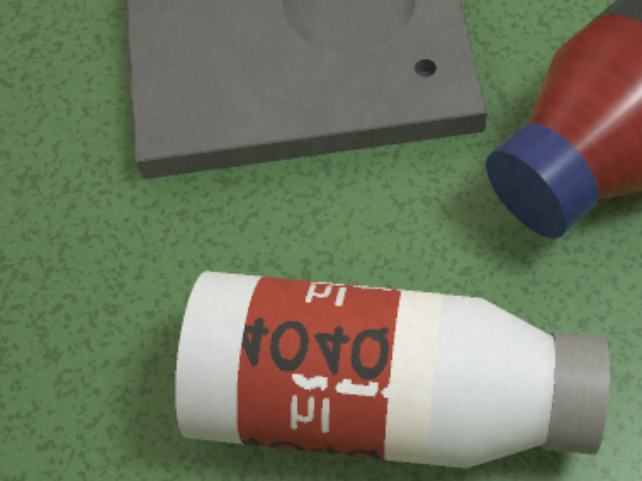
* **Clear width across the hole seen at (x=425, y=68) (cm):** 0.7
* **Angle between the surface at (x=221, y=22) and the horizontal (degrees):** 0
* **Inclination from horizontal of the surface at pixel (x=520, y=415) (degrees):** 48
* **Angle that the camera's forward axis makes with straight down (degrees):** 27
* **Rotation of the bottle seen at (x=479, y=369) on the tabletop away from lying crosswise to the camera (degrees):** 8
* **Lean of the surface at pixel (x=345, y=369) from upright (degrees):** 71
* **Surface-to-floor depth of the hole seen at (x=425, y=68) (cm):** 0.6
